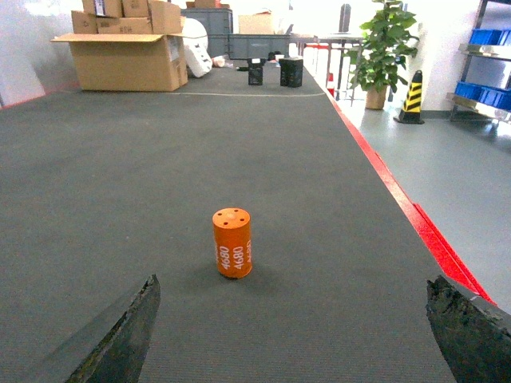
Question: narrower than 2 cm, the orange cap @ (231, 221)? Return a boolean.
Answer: false

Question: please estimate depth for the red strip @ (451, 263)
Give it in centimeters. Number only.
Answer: 42.2

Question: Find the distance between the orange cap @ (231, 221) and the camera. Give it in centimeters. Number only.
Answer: 36.9

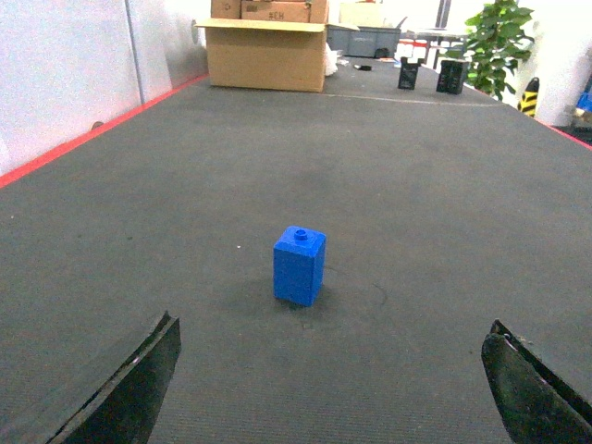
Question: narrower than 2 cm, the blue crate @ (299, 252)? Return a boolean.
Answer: false

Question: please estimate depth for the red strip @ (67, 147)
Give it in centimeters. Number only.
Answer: 81.1

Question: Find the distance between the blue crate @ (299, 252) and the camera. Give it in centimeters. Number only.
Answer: 36.8

